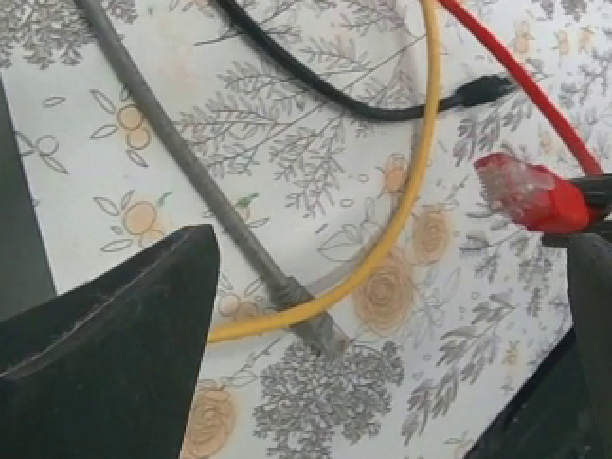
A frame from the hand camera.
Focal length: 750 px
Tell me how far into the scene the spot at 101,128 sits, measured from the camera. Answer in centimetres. approximately 27.0 centimetres
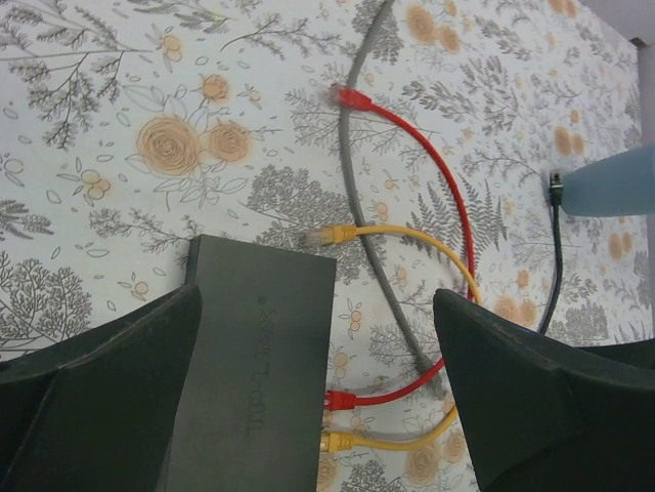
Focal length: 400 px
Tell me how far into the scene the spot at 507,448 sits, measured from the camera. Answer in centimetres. approximately 9.2 centimetres
